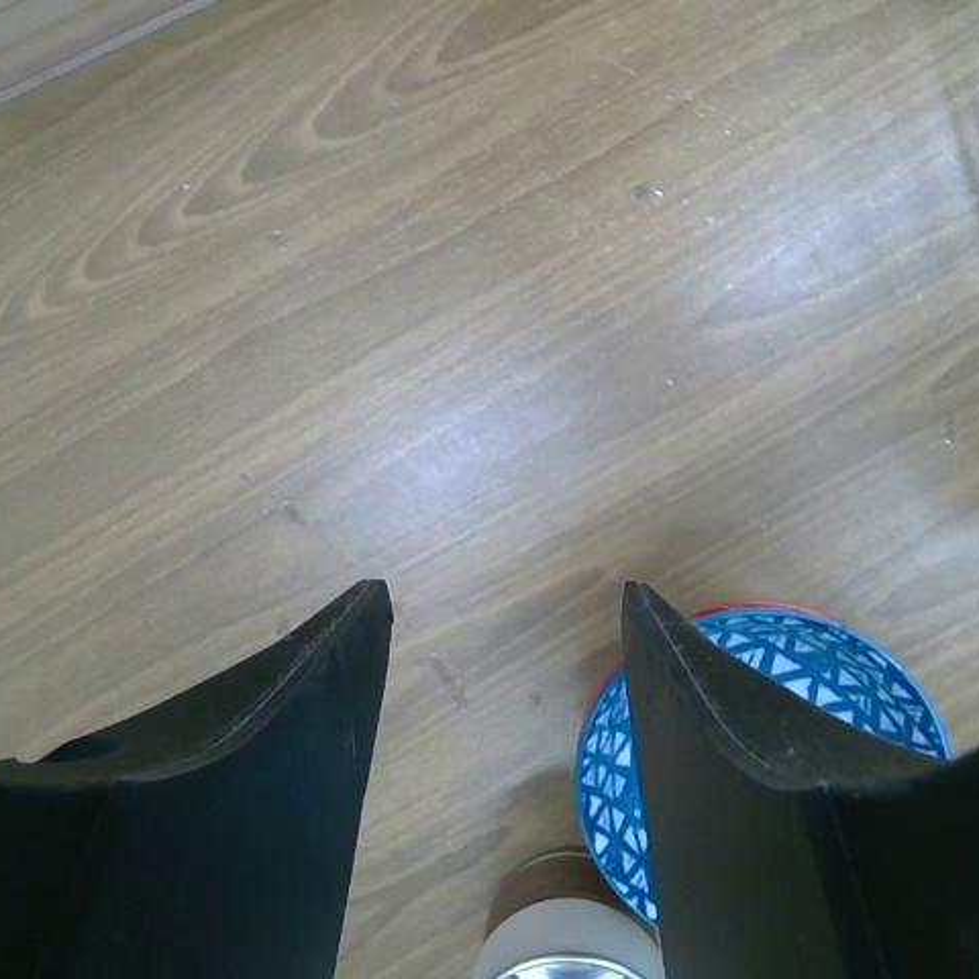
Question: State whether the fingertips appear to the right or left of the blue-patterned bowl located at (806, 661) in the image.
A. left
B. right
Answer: A

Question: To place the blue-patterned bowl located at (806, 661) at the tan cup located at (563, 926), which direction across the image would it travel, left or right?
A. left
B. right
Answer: A

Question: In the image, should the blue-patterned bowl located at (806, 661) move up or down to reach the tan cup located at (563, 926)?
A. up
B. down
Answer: B

